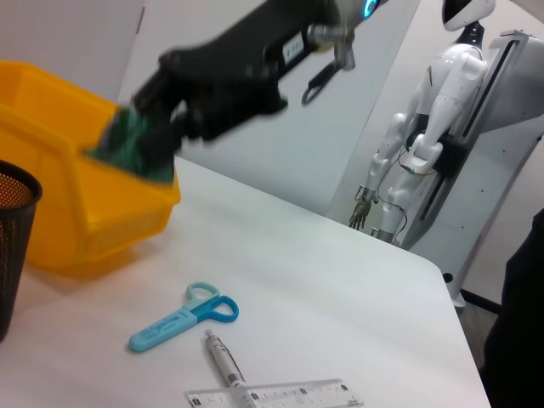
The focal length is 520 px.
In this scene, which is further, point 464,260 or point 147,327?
point 464,260

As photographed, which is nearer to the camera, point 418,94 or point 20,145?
point 20,145

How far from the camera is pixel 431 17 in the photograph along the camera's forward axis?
239.9cm

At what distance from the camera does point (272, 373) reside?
16.39 inches

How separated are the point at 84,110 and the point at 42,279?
0.19 metres

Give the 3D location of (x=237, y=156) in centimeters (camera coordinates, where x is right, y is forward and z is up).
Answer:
(-4.9, 87.7, 8.4)

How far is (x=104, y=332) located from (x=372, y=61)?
0.60m

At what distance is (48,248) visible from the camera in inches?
16.44

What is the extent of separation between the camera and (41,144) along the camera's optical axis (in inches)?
15.50

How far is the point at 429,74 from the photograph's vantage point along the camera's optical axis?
77.79 inches

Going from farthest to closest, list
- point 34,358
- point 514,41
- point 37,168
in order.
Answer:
point 514,41, point 37,168, point 34,358

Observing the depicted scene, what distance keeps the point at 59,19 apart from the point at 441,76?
155.8 centimetres

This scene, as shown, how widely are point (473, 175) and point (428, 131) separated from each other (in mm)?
293

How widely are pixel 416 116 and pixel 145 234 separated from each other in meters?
1.76

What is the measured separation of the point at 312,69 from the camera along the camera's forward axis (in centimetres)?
82.1

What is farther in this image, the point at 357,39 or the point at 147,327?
the point at 357,39

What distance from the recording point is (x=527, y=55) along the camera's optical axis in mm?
1810

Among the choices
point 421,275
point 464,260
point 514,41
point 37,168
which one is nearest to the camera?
point 37,168

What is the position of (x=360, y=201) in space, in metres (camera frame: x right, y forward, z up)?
(0.447, 2.443, 0.023)

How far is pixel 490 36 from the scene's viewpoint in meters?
2.31

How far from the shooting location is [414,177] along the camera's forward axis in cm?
183.5

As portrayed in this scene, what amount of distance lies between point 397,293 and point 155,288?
1.089 ft

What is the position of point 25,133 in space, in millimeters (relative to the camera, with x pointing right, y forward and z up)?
(-183, 397, 55)
